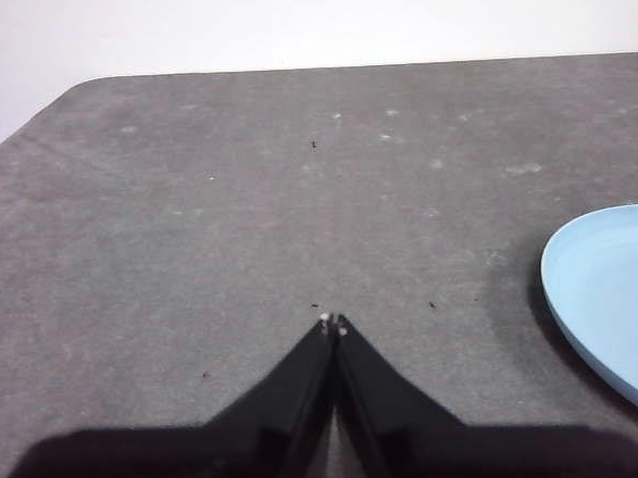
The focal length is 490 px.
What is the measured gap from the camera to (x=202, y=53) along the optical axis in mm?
733

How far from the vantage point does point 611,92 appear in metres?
0.60

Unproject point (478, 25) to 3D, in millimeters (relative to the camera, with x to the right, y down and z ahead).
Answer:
(237, -317, 724)

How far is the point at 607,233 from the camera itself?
0.33 meters

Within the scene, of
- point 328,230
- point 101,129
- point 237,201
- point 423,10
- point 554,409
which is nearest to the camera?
point 554,409

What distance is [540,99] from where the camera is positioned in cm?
59.7

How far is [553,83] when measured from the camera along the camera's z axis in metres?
0.65

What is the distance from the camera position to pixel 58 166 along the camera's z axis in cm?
49.6

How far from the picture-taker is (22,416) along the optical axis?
0.26 metres

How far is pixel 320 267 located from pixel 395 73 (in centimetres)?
46.4

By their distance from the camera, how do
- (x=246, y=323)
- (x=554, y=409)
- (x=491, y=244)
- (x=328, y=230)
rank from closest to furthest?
(x=554, y=409) < (x=246, y=323) < (x=491, y=244) < (x=328, y=230)

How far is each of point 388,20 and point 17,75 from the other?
55.3 centimetres

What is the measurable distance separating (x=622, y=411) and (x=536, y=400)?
40 millimetres

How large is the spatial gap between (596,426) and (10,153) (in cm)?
56.9

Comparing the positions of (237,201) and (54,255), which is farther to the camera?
(237,201)

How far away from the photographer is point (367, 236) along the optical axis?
371 millimetres

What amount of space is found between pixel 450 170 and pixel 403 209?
8.6cm

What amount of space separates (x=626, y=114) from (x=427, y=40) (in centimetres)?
30.5

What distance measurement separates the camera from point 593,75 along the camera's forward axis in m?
0.66

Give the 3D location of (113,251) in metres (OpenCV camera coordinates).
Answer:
(-0.151, 0.009, 0.369)

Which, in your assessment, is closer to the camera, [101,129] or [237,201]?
[237,201]

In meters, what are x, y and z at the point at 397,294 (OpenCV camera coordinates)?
(0.050, 0.036, 0.315)

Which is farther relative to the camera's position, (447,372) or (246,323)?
(246,323)
